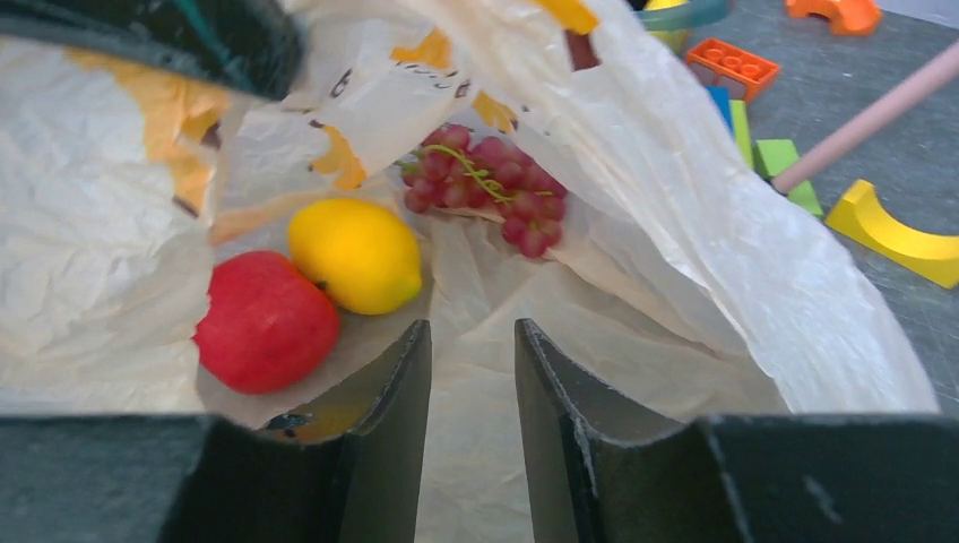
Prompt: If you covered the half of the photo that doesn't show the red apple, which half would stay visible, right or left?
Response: left

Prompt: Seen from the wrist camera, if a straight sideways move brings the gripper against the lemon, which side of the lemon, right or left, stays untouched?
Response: left

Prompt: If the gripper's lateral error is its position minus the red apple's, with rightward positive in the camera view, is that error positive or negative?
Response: positive

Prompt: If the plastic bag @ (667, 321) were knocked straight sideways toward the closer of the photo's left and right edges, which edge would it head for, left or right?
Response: right

